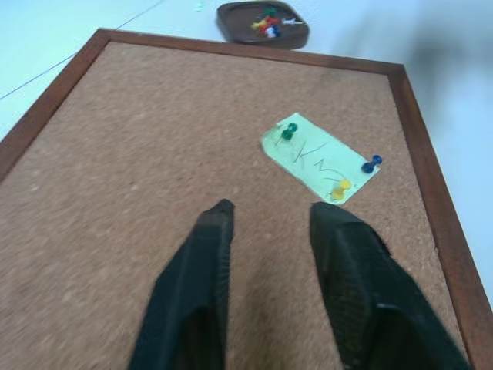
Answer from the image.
What would a ruler say the green note is, lengthwise in cm? 7.2 cm.
